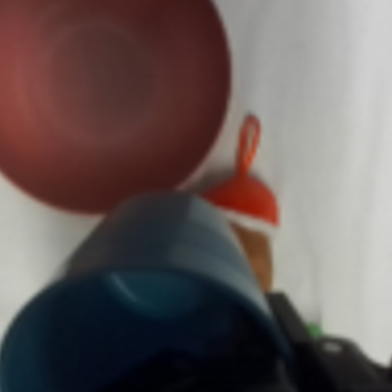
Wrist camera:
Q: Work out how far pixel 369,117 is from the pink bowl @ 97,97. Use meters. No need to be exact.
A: about 0.22 m
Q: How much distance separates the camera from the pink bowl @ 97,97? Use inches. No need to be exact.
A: about 15 in
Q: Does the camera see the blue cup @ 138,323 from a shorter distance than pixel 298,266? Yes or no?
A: yes
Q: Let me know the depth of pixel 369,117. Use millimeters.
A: about 433 mm
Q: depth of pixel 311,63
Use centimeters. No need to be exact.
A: about 42 cm
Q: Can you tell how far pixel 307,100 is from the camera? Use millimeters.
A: about 421 mm
